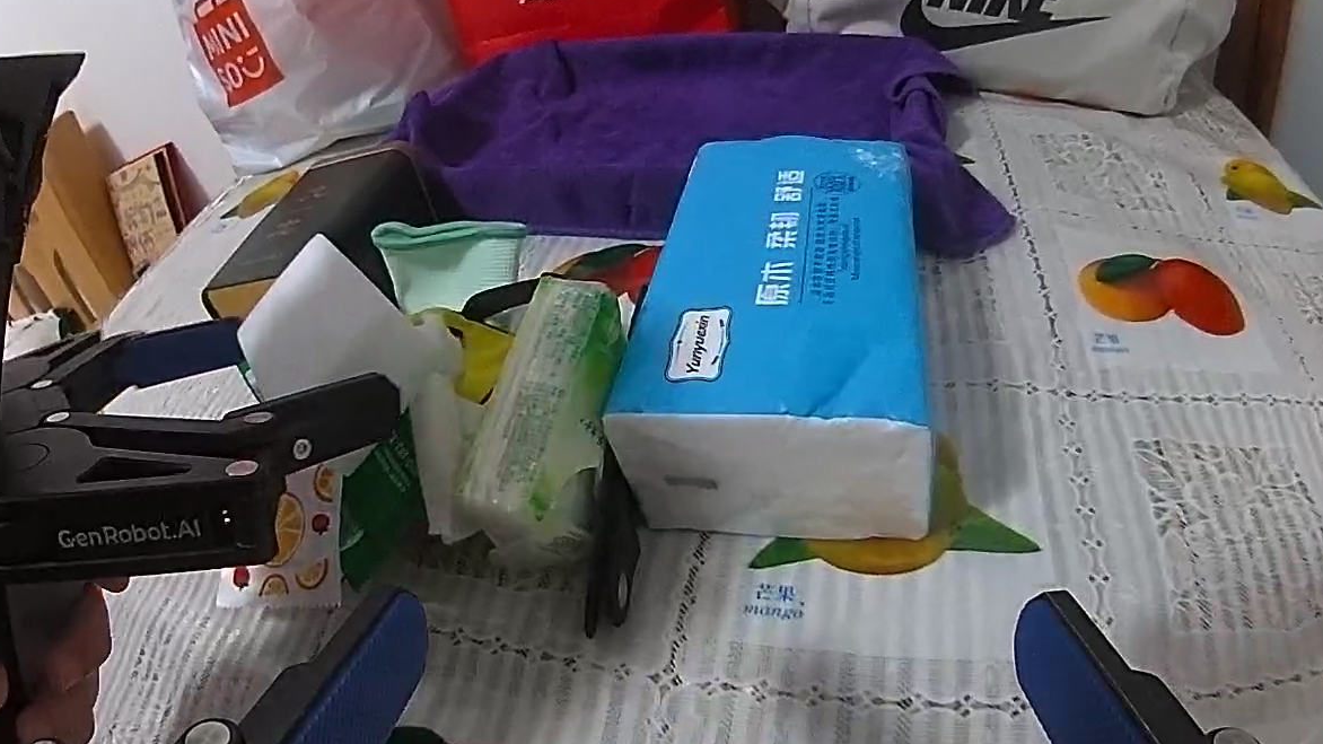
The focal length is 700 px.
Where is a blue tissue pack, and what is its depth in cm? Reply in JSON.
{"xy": [765, 402], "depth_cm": 17.8}
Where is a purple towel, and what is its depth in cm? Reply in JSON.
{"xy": [559, 137], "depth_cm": 43.2}
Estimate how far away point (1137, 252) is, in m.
0.29
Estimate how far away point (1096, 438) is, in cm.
22.0
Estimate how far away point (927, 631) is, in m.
0.18
